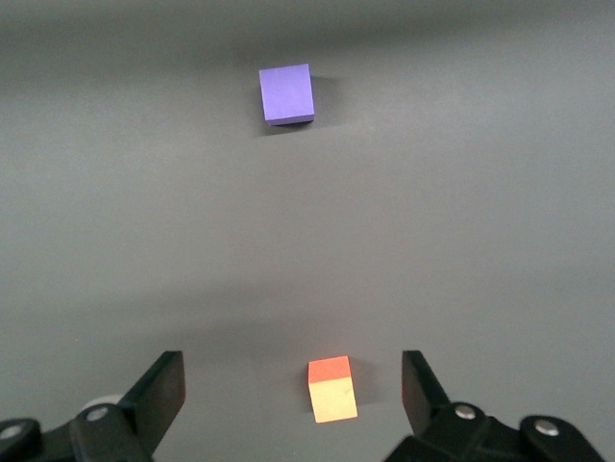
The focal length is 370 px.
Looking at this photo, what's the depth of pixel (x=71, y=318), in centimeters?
Approximately 56.6 cm.
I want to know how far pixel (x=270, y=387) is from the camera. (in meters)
Approximately 0.583 m.
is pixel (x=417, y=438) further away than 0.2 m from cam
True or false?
False.
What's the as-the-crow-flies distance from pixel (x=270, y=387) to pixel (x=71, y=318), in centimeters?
Approximately 32.5 cm.
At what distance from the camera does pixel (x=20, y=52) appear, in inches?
Approximately 19.9 in.
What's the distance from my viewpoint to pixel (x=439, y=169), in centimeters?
Approximately 52.5 cm.
